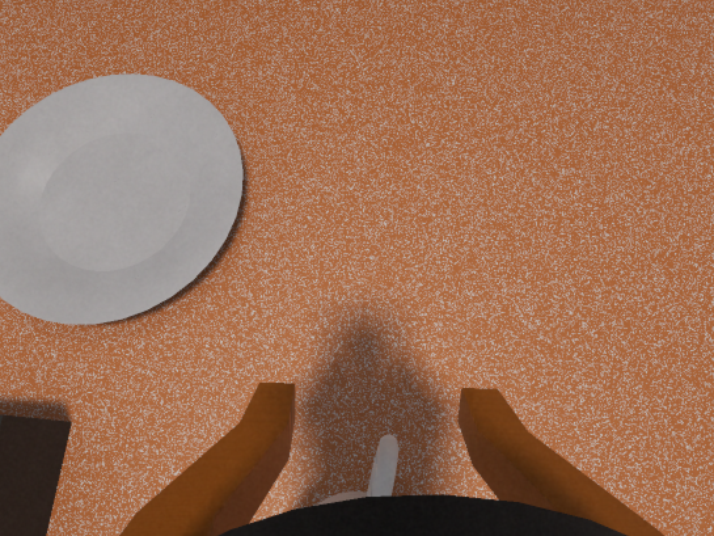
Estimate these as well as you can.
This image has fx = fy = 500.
**the camera and the spot at (21, 88) less than 30 inches apart?
A) Yes B) No**
A

**What is the distance between the camera and the spot at (439, 160)?
A) 10.0 inches B) 16.2 inches**
B

**Distance of the spot at (649, 81) from the lens?
A) 17.2 inches B) 31.1 inches**
A

**Depth ordering question: the spot at (294, 210) in front of the spot at (160, 406) relative to the camera?
A) Yes B) No**
B

**Please report the distance between the lens and the plate at (105, 199).
A) 6.2 inches B) 15.6 inches C) 9.9 inches D) 3.9 inches**
B

**Okay, the spot at (414, 19) versus the spot at (81, 317): which one's closer to the camera?
A) the spot at (414, 19) B) the spot at (81, 317)**
B

